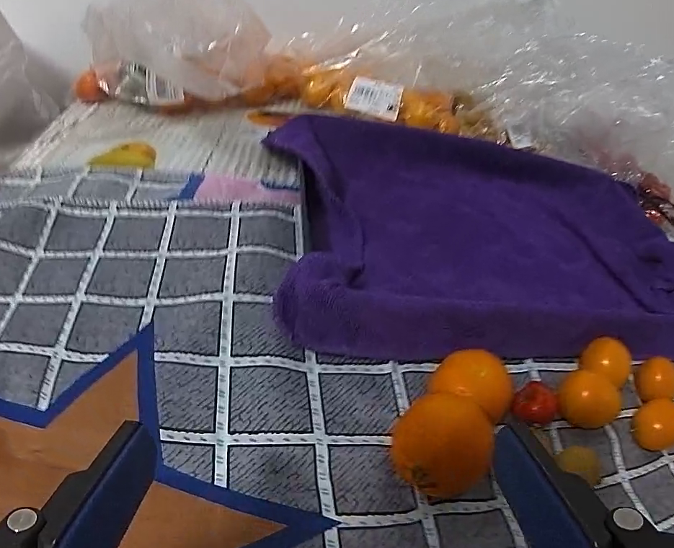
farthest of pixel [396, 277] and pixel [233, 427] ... pixel [396, 277]
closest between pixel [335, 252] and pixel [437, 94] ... pixel [335, 252]
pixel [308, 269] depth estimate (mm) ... 205
